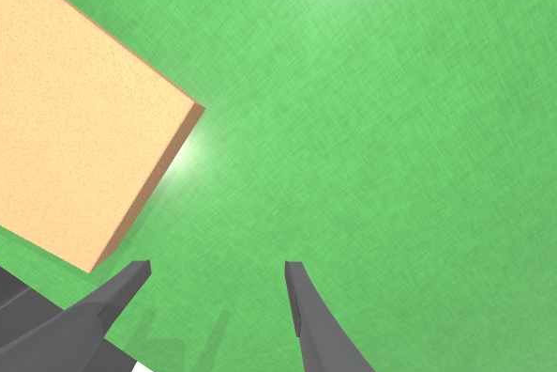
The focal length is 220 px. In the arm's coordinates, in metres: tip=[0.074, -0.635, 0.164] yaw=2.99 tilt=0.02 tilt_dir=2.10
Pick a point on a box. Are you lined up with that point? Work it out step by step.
Box: at (57, 119)
Going straight down, the gripper lands at: (235, 203)
Gap right in the image ≈ -0.105 m
Gap up in the image ≈ 0.066 m
Image right, in the arm's axes = (cos(yaw), sin(yaw)) = (cos(2.99), sin(2.99)) = (-0.989, 0.151)
Image up, in the arm's axes = (-sin(yaw), cos(yaw)) = (-0.151, -0.989)
Move = gap right · image right + gap up · image up = -0.105 · (-0.989, 0.151) + 0.066 · (-0.151, -0.989) = (0.094, -0.081) m
New position = tip + move = (0.074, -0.635) + (0.094, -0.081) = (0.168, -0.716) m
Length of the move = √(0.094² + (-0.081)²) = 0.124 m
Lined up (within 0.02 m)? 0.124 ≥ 0.02, so no
